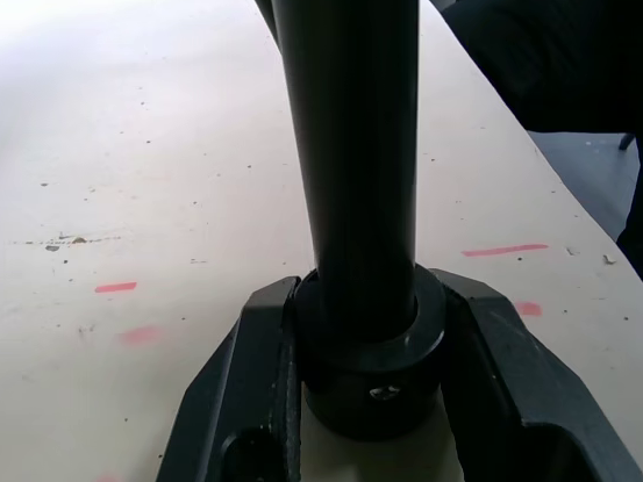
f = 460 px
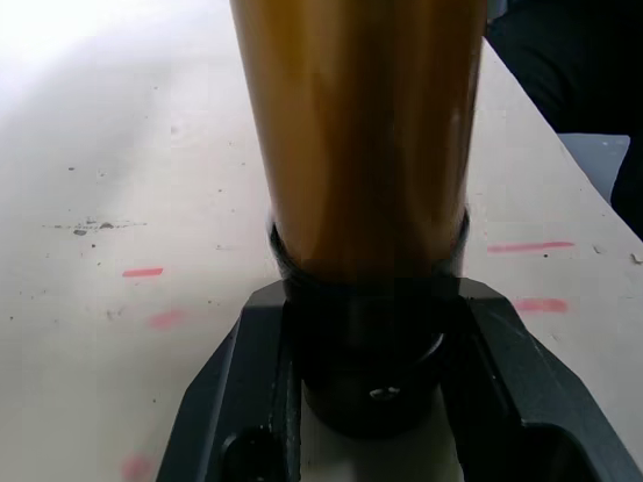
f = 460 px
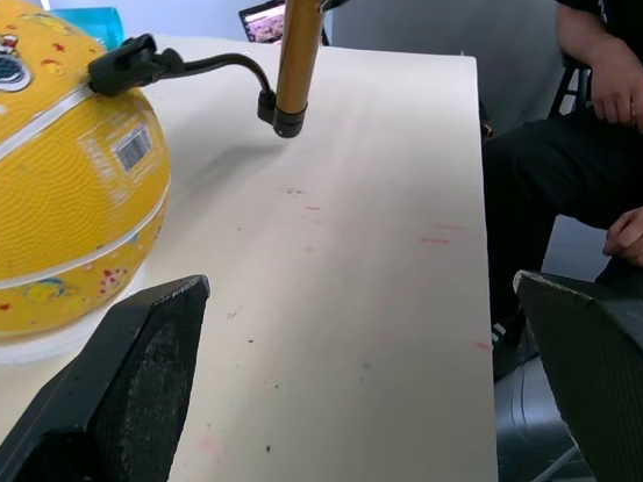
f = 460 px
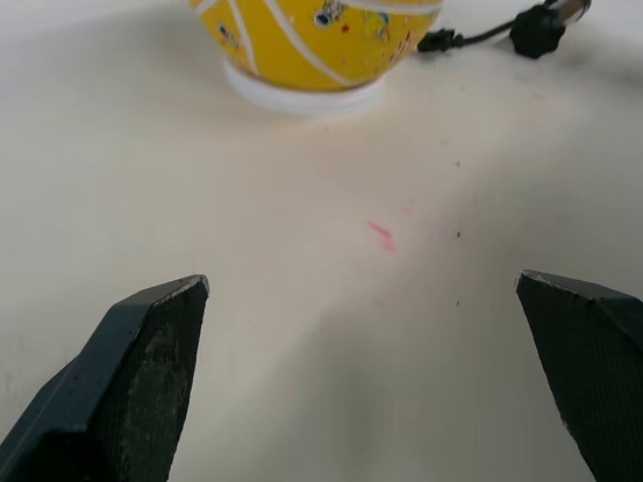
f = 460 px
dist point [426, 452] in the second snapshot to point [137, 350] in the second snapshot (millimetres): 65
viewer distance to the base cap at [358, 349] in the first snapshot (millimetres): 74
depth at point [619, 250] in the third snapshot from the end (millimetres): 114
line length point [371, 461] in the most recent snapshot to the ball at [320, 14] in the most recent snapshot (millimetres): 210
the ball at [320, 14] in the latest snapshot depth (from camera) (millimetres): 236
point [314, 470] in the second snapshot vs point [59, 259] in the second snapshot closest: point [314, 470] in the second snapshot
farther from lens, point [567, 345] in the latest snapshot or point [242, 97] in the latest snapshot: point [242, 97] in the latest snapshot
